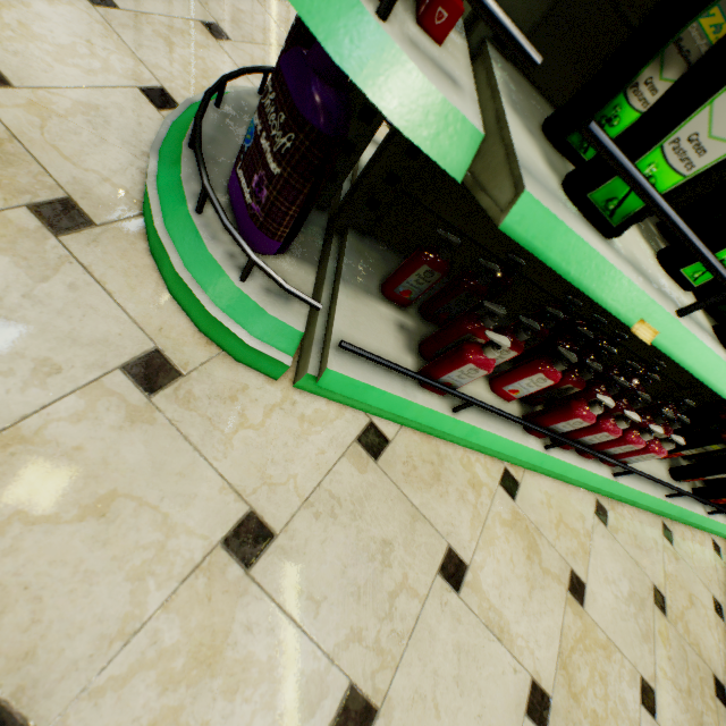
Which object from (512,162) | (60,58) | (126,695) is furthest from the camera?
(60,58)

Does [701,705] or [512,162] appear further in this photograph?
[701,705]

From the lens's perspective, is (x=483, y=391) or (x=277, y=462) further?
(x=483, y=391)

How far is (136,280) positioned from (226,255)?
234 millimetres

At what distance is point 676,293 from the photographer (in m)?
0.79

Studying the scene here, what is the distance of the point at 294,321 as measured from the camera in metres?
0.94

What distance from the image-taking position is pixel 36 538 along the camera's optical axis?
2.06ft

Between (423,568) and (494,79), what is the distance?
1165 mm

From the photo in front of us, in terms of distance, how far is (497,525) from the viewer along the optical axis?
125 centimetres

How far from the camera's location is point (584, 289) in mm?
602

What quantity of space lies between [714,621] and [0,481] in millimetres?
2852

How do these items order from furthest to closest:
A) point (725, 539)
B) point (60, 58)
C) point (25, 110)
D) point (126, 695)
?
1. point (725, 539)
2. point (60, 58)
3. point (25, 110)
4. point (126, 695)

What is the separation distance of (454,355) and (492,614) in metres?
0.79

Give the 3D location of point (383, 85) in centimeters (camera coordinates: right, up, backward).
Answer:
(3, 36, -47)

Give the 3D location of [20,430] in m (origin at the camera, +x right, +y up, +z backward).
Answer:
(-0.63, -0.13, -0.67)

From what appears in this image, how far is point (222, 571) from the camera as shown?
76 cm

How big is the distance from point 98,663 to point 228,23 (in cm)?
226

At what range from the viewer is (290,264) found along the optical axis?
1.01 meters

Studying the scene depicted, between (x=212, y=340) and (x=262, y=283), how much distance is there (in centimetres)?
20

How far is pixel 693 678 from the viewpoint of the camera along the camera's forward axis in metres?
1.51

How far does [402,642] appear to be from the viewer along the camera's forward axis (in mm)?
901

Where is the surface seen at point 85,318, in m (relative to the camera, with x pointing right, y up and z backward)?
(-0.62, 0.10, -0.81)

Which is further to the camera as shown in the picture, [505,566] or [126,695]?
[505,566]
